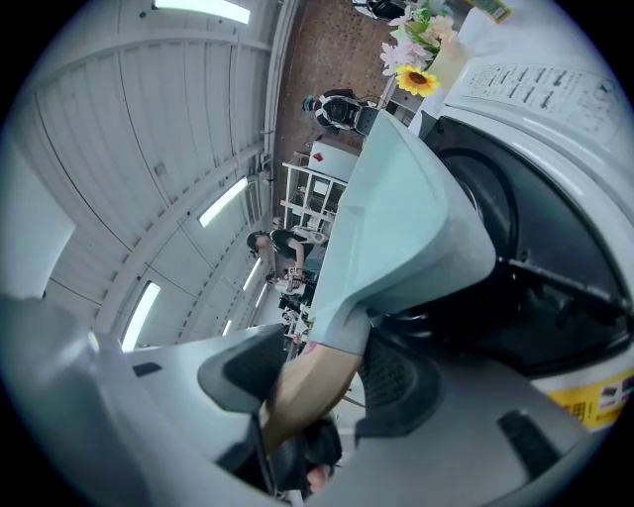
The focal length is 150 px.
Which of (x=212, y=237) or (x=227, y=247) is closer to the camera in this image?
(x=212, y=237)

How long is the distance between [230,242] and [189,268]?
55.03 inches

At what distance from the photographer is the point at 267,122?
2256 mm

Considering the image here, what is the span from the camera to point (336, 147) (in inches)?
89.88

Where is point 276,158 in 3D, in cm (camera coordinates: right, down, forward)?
(-105.4, -236.1, 324.3)

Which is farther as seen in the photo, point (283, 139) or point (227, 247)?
point (227, 247)

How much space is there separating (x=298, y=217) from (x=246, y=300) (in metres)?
3.414

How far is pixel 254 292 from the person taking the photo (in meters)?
5.002

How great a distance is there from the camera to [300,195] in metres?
3.587

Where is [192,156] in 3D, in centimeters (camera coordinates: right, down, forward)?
(-182.5, -140.8, 153.3)

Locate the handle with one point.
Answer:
[307, 381]

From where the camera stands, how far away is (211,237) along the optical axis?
2.715m

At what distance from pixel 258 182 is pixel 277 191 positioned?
0.876 m

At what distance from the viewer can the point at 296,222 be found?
4075 mm

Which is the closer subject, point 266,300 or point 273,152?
point 273,152

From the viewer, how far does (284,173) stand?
11.615ft

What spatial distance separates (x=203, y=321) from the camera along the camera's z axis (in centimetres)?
307.4

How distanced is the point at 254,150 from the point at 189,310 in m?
3.707
